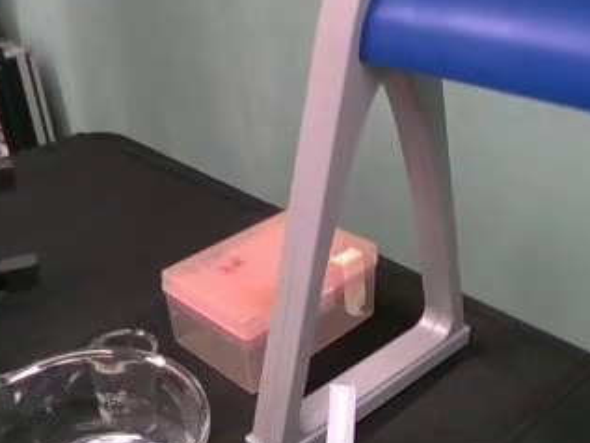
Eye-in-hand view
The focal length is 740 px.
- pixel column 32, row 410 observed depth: 283 mm.
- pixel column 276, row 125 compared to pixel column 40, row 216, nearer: Pixel column 40, row 216.
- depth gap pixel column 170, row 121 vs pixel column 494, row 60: 1054 mm.
